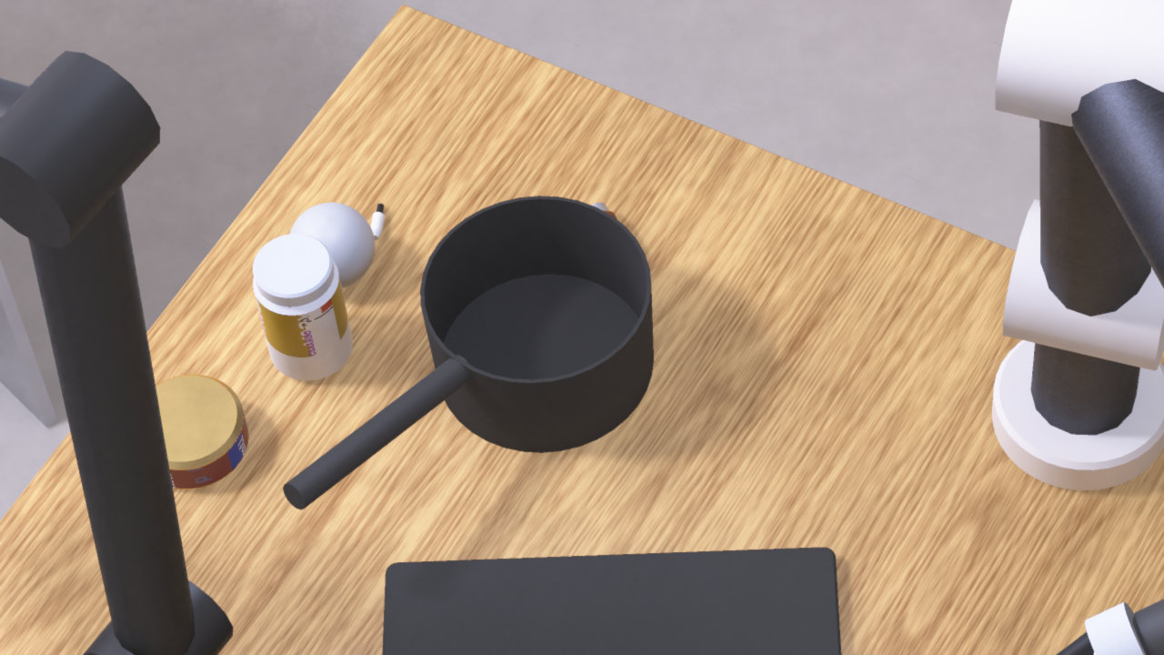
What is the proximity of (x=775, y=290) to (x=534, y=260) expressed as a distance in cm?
18.6

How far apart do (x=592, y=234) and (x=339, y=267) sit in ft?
0.638

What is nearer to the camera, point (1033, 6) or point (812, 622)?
point (1033, 6)

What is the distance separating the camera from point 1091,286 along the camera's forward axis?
211.7cm

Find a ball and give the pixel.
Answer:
(340,237)

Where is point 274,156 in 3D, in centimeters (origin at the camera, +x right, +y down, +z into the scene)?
(-35.0, -19.4, 361.2)

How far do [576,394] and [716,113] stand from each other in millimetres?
1349

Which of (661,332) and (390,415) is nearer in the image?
(390,415)

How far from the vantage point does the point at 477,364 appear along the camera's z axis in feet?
7.879

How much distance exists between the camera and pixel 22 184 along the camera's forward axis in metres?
1.570

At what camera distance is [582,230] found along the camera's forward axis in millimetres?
2393

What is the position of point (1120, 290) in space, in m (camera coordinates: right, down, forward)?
(0.361, -0.025, 2.130)

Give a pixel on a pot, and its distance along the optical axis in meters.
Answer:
[521, 336], 2.414 meters

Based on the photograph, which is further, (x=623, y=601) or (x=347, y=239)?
(x=347, y=239)

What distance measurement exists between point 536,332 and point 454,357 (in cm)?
13.4

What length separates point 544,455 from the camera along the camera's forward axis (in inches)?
92.70

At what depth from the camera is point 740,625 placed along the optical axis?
7.369 feet

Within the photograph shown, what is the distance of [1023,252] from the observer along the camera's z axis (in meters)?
2.172

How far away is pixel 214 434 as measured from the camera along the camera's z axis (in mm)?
2342
